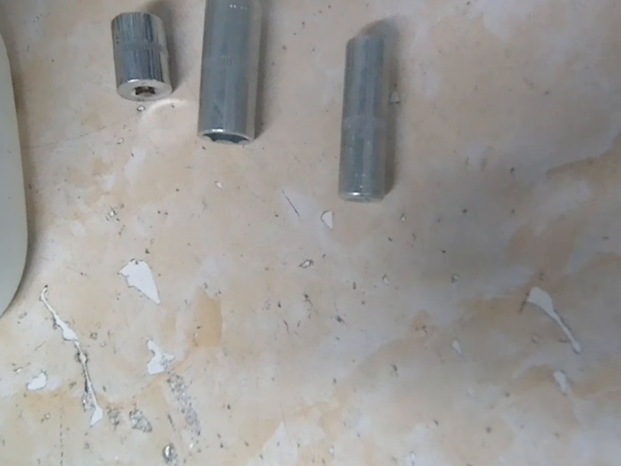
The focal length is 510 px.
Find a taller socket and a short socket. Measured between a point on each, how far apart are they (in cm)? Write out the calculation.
Taller socket: pixel (235, 14), depth ~ 17.3 cm
Short socket: pixel (138, 33), depth ~ 18.5 cm
Difference in the image plane ~ 3.7 cm
Depth difference = 18.5 - 17.3 = 1.2 cm
Distance = sqrt(difference in the image plane**2 + depth difference**2) = sqrt(3.7**2 + 1.2**2) = 3.9 cm
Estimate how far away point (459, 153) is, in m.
0.163
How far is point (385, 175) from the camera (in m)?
0.171
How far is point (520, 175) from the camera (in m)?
0.157
